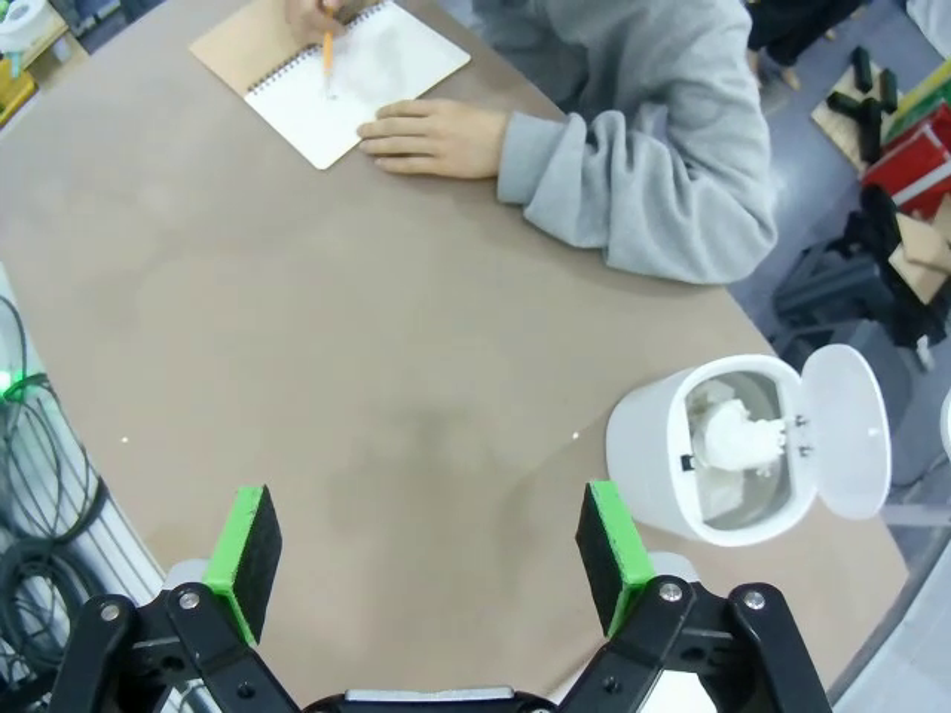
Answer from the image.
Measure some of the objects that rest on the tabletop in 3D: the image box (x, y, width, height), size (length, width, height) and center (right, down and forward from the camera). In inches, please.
- white trash bin: [606, 345, 286, 202], [5.2, 5.1, 9.2], [7.3, 2.8, 14.1] in

